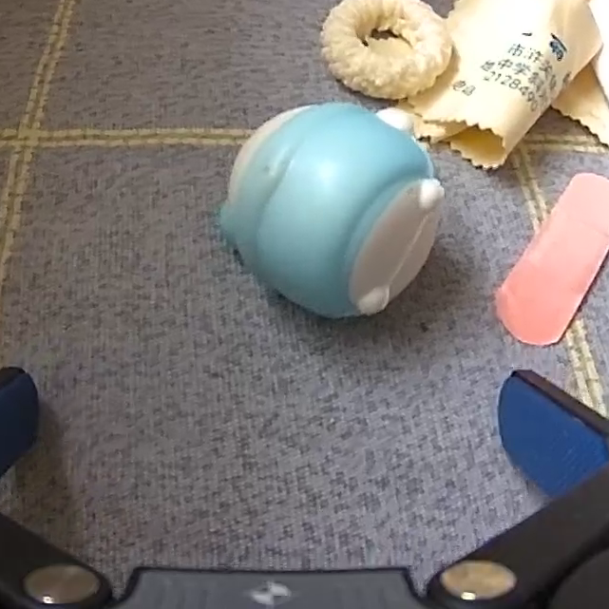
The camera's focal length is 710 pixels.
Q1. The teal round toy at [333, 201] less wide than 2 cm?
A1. no

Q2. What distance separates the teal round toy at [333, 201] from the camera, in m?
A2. roughly 0.137 m

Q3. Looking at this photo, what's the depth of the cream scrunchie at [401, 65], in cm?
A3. roughly 20.6 cm

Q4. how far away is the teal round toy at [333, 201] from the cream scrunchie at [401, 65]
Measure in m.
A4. roughly 0.085 m

